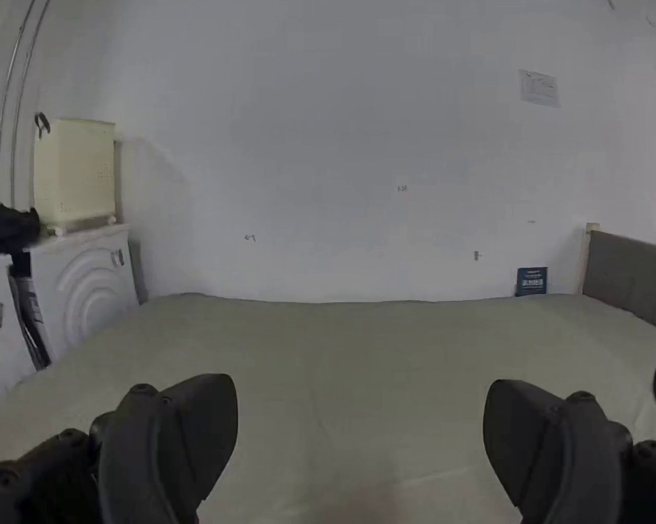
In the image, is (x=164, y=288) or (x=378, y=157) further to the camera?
(x=164, y=288)

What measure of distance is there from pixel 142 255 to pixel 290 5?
4.556 feet

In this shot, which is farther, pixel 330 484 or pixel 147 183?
pixel 147 183

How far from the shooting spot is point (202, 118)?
1154mm

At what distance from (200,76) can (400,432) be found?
152.2cm

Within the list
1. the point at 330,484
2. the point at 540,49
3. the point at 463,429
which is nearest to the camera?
the point at 330,484

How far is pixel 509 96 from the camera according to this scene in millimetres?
983

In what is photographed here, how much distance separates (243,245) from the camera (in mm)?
1247

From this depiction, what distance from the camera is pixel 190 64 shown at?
1.10 meters

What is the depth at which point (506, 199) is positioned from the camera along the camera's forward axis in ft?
3.57

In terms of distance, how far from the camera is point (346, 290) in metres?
1.23

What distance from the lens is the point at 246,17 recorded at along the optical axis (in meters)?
1.03

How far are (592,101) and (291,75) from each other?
1485 mm

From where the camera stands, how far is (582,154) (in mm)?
983

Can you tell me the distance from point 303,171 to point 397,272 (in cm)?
56.8

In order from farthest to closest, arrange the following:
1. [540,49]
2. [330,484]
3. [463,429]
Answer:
[540,49] → [463,429] → [330,484]

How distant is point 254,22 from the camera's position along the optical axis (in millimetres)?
1030

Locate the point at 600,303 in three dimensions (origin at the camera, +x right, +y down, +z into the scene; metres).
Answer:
(1.128, 0.190, 0.857)

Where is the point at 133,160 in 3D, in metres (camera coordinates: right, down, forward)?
(-0.989, -0.489, 1.224)

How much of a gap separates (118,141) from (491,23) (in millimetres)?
1922

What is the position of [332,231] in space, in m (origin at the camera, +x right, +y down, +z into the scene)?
(0.019, -0.126, 1.195)

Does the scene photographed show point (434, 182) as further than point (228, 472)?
Yes

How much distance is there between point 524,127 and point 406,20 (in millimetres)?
713
